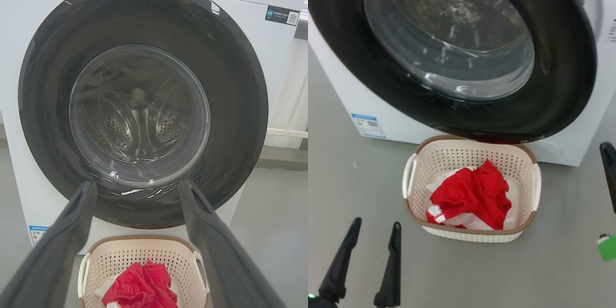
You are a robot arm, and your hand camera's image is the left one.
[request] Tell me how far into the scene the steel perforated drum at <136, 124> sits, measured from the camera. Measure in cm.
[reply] 50.7 cm
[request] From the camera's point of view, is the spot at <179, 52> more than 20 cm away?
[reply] yes
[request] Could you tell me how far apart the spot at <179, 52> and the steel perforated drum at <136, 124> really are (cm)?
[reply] 19.3 cm
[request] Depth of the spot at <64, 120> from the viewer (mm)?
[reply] 442 mm
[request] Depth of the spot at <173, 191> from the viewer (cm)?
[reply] 50.0 cm
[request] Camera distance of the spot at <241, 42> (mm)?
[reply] 316 mm
